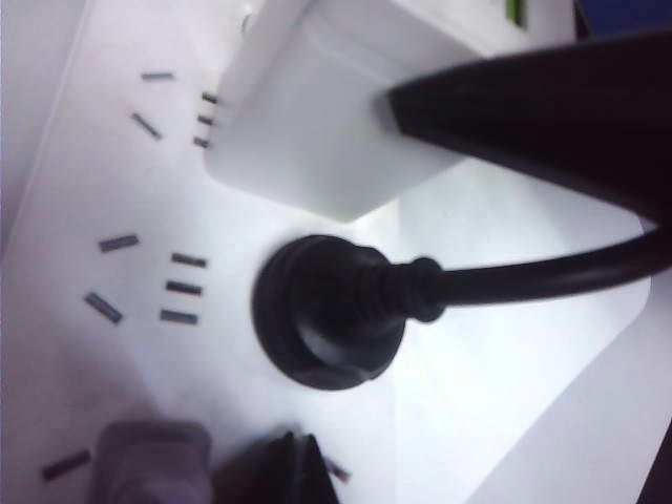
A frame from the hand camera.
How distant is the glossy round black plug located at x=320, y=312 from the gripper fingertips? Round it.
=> Around 1 inch, I'd say.
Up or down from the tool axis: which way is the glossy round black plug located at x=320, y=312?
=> You'd move up.
